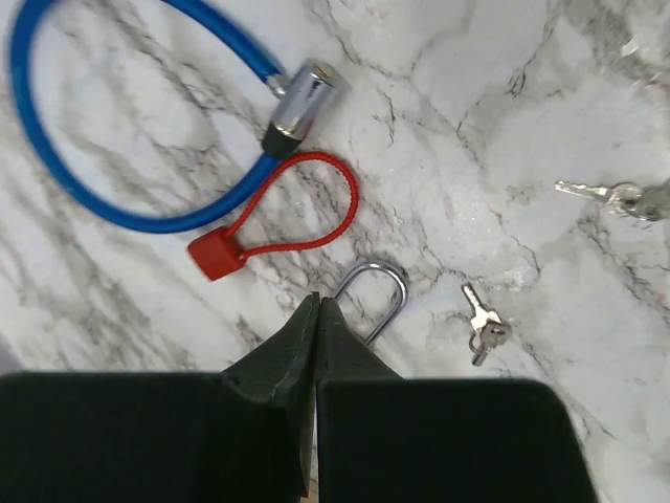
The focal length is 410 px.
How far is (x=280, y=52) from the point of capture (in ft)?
0.804

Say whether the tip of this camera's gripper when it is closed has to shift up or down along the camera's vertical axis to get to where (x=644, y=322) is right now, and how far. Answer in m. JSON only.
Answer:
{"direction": "down", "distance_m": 0.022}

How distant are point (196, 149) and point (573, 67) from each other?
0.776ft

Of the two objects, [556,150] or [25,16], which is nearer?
[556,150]

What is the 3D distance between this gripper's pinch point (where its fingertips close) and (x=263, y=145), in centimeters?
14.2

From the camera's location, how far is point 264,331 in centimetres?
34.7

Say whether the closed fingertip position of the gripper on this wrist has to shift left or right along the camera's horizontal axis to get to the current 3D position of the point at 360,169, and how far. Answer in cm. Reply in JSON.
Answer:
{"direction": "right", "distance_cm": 2.1}

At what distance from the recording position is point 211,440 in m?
0.037

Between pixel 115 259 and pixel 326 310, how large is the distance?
0.996ft

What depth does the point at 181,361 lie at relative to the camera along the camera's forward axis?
1.297 ft

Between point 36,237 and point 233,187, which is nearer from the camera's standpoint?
point 233,187

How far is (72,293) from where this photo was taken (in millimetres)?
398

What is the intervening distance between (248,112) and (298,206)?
0.070 m

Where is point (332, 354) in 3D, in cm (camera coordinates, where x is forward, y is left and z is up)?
(9.2, 0.1, -2.2)

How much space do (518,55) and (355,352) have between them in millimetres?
196

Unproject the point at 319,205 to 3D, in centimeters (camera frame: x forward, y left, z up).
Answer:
(28.2, 1.2, 3.5)

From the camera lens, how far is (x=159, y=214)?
0.324 metres

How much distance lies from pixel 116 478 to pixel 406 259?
25.9 cm

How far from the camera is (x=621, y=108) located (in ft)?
0.686

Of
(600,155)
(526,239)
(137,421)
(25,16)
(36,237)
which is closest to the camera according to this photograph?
(137,421)

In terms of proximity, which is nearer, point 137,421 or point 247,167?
point 137,421

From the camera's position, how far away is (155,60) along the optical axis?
26.9cm

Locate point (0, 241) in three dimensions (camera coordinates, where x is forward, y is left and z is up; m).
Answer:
(0.395, 0.329, 0.015)

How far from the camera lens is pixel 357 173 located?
10.40 inches

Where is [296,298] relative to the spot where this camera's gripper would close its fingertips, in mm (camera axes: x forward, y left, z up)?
(173, 26, -14)

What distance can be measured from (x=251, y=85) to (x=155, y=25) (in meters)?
0.073

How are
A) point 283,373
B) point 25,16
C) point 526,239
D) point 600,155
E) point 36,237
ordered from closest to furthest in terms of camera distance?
point 283,373 < point 600,155 < point 526,239 < point 25,16 < point 36,237
